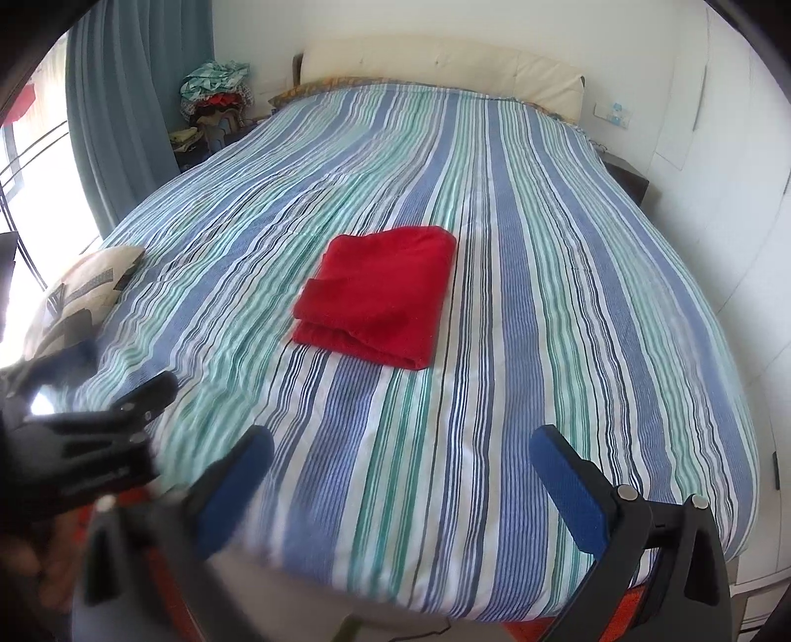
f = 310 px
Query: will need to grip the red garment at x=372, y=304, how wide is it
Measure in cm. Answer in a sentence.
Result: The breadth of the red garment at x=372, y=304 is about 17.9 centimeters.
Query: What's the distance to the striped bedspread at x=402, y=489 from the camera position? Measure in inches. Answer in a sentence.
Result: From the viewpoint of this photo, the striped bedspread at x=402, y=489 is 10.7 inches away.
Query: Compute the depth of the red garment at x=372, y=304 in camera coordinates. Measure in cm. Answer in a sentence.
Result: The red garment at x=372, y=304 lies at roughly 38.0 centimeters from the camera.
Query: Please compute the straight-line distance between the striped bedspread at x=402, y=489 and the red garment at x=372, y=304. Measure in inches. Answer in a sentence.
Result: The estimated distance from the red garment at x=372, y=304 to the striped bedspread at x=402, y=489 is 8.7 inches.
